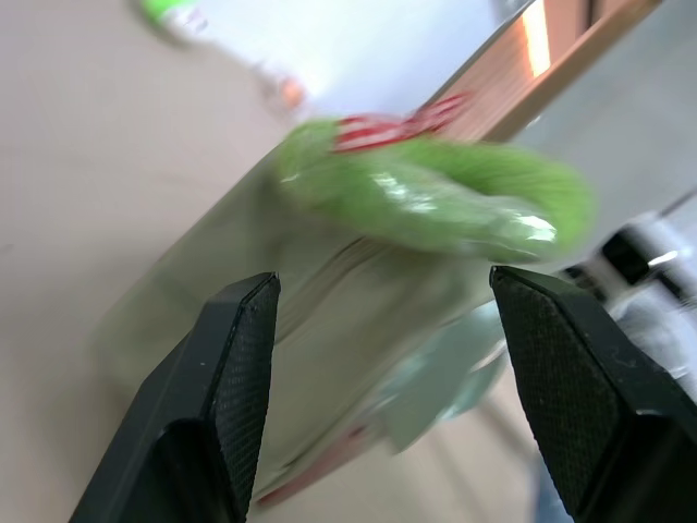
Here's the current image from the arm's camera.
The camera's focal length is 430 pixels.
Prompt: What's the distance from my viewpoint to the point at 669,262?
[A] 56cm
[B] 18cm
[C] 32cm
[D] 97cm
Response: C

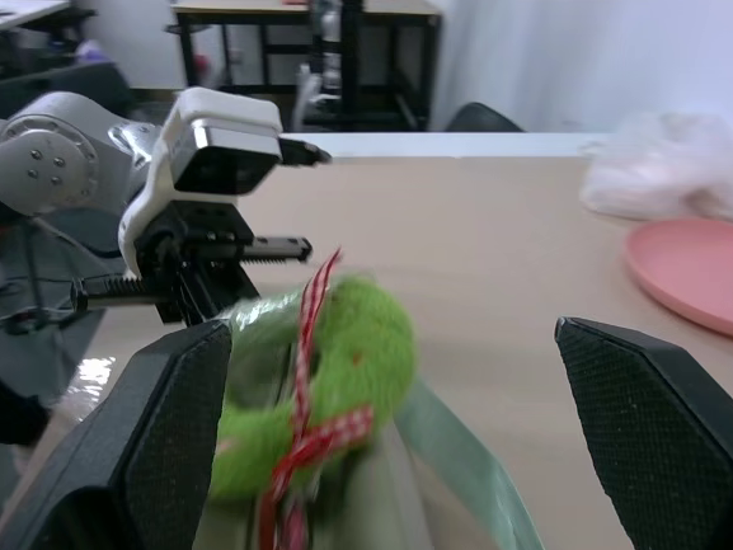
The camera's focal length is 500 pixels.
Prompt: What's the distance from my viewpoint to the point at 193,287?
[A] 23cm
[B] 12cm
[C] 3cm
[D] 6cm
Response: A

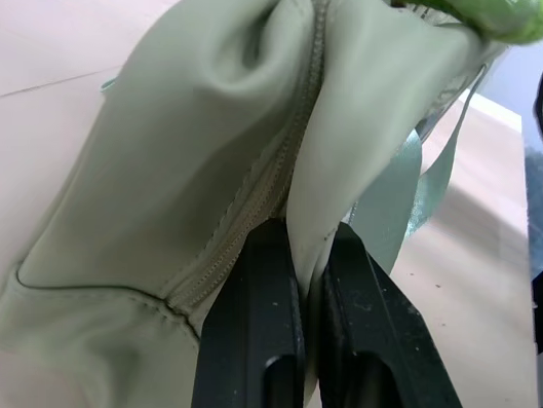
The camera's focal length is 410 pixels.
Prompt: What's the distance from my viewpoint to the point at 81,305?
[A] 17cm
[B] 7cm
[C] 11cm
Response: C

